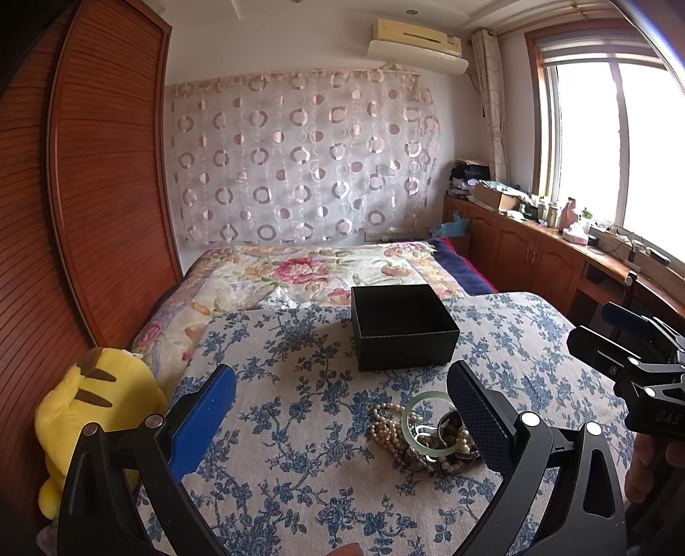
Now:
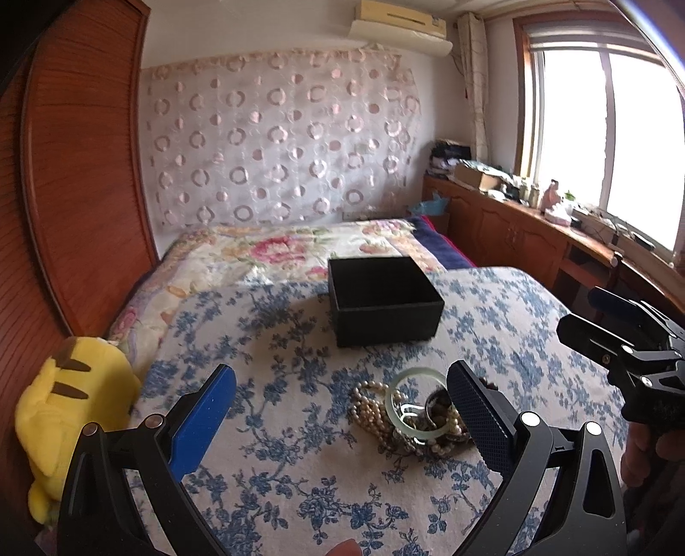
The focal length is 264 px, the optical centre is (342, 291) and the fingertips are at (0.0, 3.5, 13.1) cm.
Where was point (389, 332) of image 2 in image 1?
[407, 357]
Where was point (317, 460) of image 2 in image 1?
[337, 473]
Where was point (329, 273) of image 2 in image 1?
[352, 299]
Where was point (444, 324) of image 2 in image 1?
[460, 349]
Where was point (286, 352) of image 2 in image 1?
[311, 374]
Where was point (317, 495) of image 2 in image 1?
[334, 504]
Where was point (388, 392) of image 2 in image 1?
[404, 413]
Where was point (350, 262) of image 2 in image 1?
[371, 290]
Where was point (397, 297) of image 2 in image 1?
[416, 323]
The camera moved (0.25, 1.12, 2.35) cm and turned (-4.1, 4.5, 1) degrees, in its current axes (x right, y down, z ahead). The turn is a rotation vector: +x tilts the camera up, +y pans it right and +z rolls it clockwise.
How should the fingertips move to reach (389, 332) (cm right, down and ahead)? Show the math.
In image 1: (407, 357)
Lens distortion: small
With the camera's turn undone = (407, 357) rotated by (4.1, -4.5, -1) degrees = (386, 335)
Disparity in x = 386 - 389 = -3 px, too small to triangulate
Depth ≈ 30.3 cm
Right of the camera ≈ 5.6 cm
Down from the camera ≈ 4.9 cm
From the fingertips = (right, down, depth) - fingertips = (5.6, 4.9, 30.3) - (0.0, 3.5, 13.1) = (5.6, 1.4, 17.2) cm
Is that point where the fingertips would close? no
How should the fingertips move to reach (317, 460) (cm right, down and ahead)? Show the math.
In image 1: (337, 473)
Lens distortion: too large to triangulate
Depth ≈ 19.0 cm
Right of the camera ≈ -2.1 cm
Down from the camera ≈ 14.4 cm
From the fingertips = (right, down, depth) - fingertips = (-2.1, 14.4, 19.0) - (0.0, 3.5, 13.1) = (-2.1, 10.9, 5.9) cm
Is that point where the fingertips would close? no
